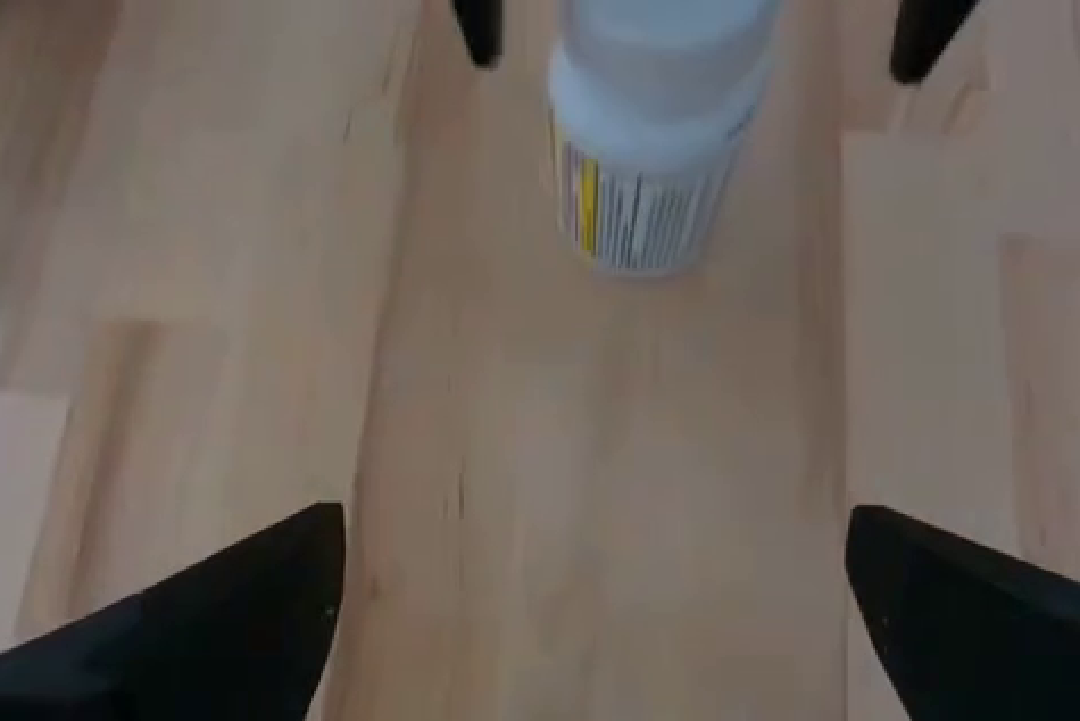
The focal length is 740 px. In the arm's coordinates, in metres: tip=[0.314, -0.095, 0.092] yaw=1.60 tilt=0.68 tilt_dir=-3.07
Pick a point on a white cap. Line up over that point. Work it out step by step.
White cap: pixel (671, 53)
Where the gripper would land: (595, 600)
Gap right in the image ~ 0.016 m
Gap up in the image ~ 0.094 m
Image right, in the arm's axes = (cos(yaw), sin(yaw)) = (cos(1.60), sin(1.60)) = (-0.029, 1.000)
Image up, in the arm's axes = (-sin(yaw), cos(yaw)) = (-1.000, -0.029)
Move = gap right * image right + gap up * image up = 0.016 * (-0.029, 1.000) + 0.094 * (-1.000, -0.029) = (-0.094, 0.013) m
New position = tip + move = (0.314, -0.095) + (-0.094, 0.013) = (0.220, -0.082) m
Length of the move = sqrt((-0.094)**2 + 0.013**2) = 0.095 m
Lined up before the move (within 0.02 m)? 0.095 >= 0.02, so no
